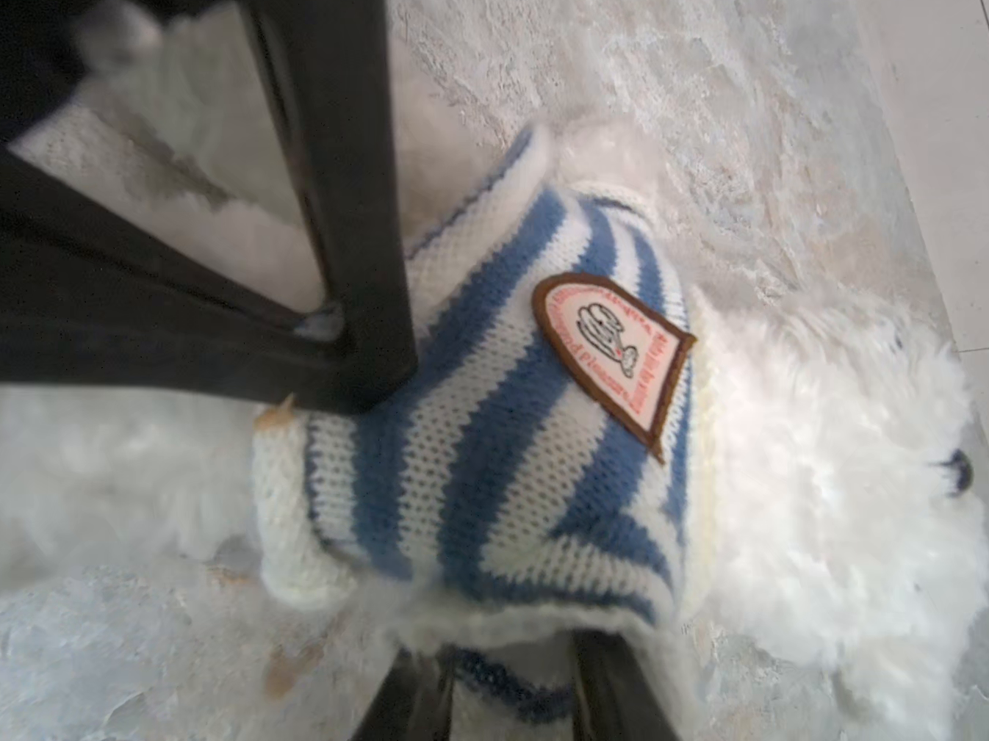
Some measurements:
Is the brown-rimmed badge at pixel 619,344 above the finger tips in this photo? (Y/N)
Y
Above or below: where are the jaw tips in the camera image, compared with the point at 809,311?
below
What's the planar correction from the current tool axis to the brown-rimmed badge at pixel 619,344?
right 2.5 centimeters, then up 4.0 centimeters
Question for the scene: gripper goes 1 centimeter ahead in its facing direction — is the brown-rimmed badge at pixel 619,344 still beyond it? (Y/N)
Y
